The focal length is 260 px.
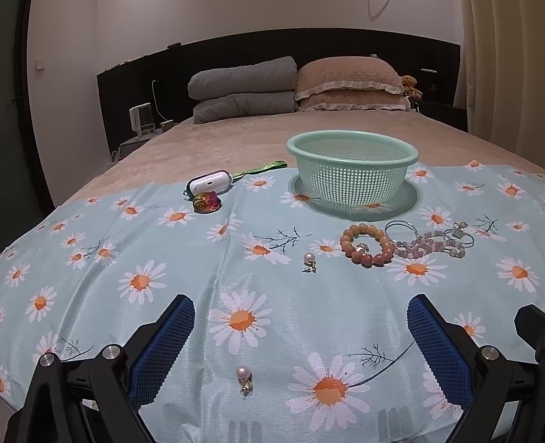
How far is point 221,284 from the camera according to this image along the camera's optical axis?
255mm

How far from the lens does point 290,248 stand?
30.3cm

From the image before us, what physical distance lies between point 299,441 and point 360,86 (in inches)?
62.87

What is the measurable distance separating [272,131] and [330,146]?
0.466 m

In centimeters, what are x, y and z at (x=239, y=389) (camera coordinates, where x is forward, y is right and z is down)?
(17.1, -2.8, 12.7)

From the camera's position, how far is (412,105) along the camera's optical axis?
4.537 feet

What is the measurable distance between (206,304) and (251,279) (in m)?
0.052

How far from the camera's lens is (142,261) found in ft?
0.984

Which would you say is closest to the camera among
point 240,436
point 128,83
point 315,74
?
point 240,436

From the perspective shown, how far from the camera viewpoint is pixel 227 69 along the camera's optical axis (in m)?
1.360

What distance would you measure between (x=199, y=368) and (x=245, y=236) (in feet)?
0.581

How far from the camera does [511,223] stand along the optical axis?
0.928 feet

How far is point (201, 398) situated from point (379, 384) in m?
0.135

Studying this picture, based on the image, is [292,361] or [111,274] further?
[111,274]

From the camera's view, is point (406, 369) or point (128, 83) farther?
point (128, 83)

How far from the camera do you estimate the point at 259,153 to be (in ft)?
2.132

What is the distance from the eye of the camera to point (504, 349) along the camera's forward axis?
0.140 meters

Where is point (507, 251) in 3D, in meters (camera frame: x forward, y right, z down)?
(0.234, 0.295, 0.039)

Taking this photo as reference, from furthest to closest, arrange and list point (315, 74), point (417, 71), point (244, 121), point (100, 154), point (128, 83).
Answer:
point (100, 154), point (128, 83), point (417, 71), point (315, 74), point (244, 121)

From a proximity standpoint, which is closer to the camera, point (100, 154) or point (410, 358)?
point (410, 358)

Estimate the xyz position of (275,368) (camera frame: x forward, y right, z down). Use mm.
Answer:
(182, 0, 113)

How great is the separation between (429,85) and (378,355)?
2.135 m

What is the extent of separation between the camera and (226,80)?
1348mm
